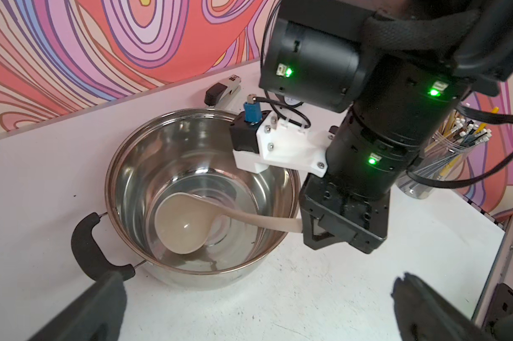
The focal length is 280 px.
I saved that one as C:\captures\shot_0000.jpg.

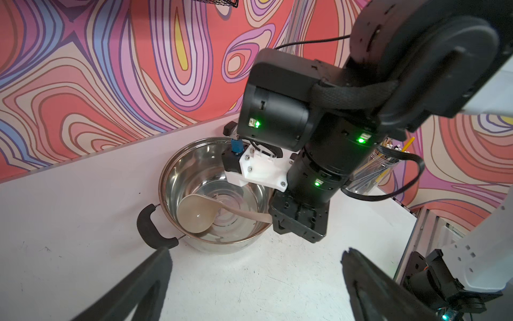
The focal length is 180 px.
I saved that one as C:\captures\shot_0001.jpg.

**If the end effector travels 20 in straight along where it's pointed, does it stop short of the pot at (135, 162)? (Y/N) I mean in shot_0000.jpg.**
N.

